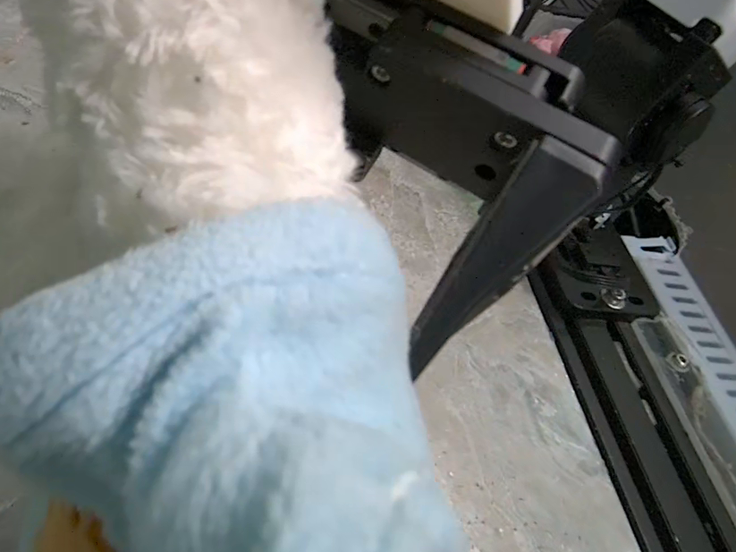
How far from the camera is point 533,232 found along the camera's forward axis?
0.161 metres

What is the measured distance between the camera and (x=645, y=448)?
0.399 m

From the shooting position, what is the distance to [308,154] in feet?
0.376

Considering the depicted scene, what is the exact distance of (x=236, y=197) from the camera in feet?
0.342

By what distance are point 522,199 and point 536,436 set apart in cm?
24.7

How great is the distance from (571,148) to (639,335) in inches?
12.59

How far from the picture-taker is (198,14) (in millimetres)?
106

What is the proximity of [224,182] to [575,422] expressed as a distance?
1.093ft

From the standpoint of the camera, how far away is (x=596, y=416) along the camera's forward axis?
15.80 inches

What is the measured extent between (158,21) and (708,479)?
15.71 inches

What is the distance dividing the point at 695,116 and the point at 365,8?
0.297m

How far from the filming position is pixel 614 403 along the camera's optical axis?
41.1 cm

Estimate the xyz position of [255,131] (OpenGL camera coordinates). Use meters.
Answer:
(-0.021, 0.025, -0.110)

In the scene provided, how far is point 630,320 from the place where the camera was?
1.493ft

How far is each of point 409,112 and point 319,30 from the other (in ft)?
0.168

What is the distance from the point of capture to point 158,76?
10.4 centimetres

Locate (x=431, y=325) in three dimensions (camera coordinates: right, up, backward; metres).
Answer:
(0.014, -0.011, -0.161)

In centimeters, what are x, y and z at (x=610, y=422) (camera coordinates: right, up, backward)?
(13.5, -7.7, -40.7)
